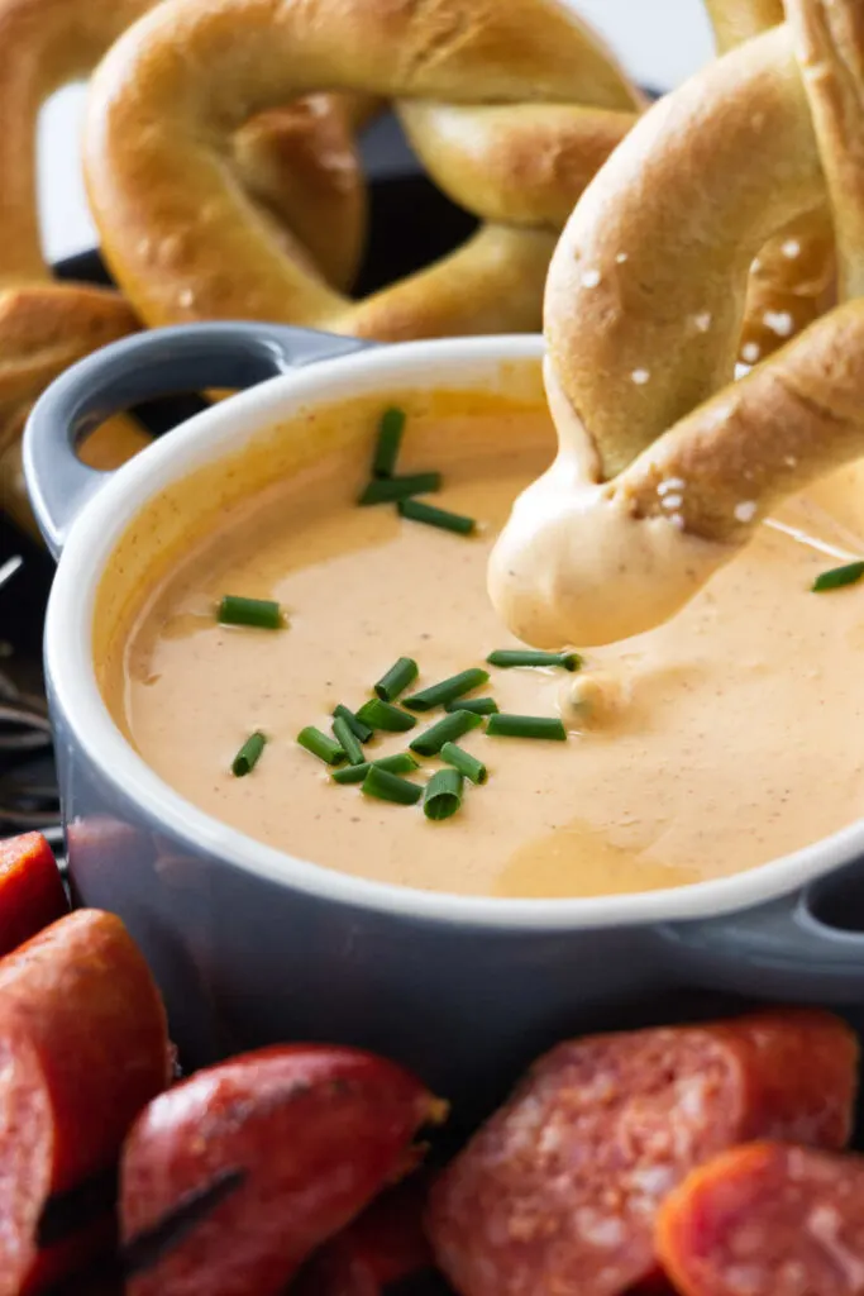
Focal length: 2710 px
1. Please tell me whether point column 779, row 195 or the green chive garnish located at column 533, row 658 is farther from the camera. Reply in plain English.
The green chive garnish located at column 533, row 658, by depth.
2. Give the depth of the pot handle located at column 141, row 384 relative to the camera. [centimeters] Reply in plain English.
It's about 34.5 centimeters away.
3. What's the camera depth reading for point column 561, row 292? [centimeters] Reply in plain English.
Around 27.4 centimeters.
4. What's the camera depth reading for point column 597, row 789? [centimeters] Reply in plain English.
Maybe 30.1 centimeters.
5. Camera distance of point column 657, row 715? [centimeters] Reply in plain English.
Maybe 31.2 centimeters.
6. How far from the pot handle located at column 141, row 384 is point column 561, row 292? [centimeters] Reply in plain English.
It's about 8.7 centimeters.
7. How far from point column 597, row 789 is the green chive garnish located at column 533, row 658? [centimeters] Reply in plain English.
Estimated: 2.2 centimeters.
